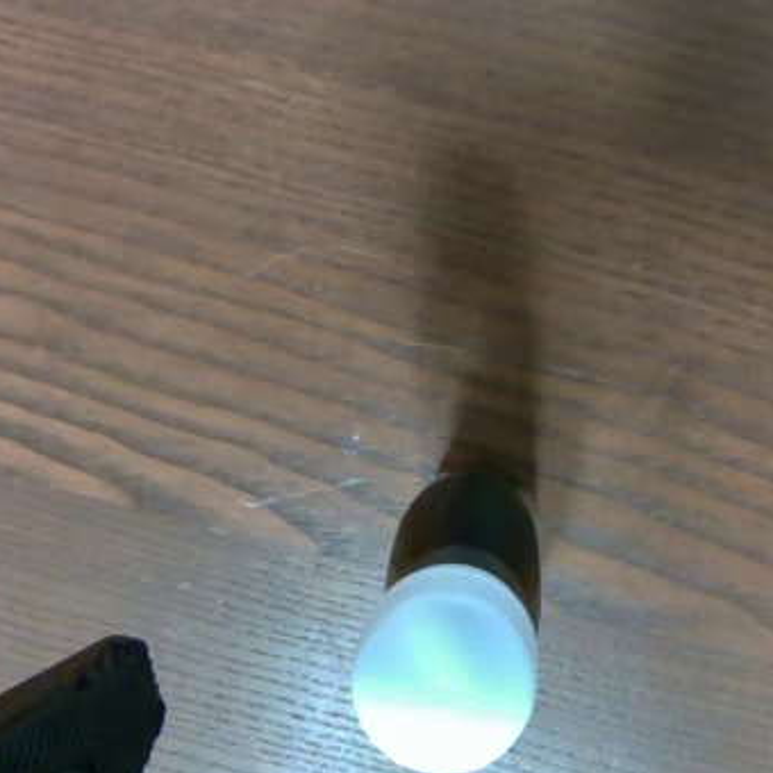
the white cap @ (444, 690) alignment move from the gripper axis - left 6 mm and down 16 mm
